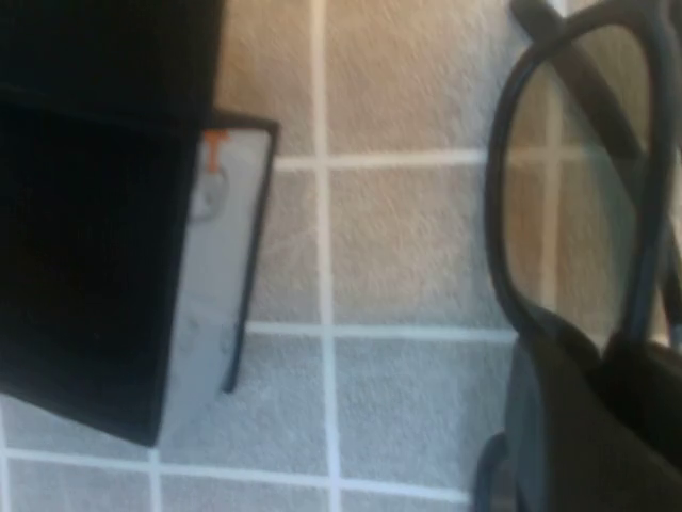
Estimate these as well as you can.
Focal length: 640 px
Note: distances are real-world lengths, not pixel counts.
The spot at x=342, y=83 lies at a distance from the spot at x=597, y=205 of about 5.8 cm.
The spot at x=451, y=184 has a depth from the camera of 13.6 cm.
The distance from the camera to the spot at x=212, y=481 is 16.5 cm.
The spot at x=403, y=99 lies at roughly 13.5 cm from the camera.
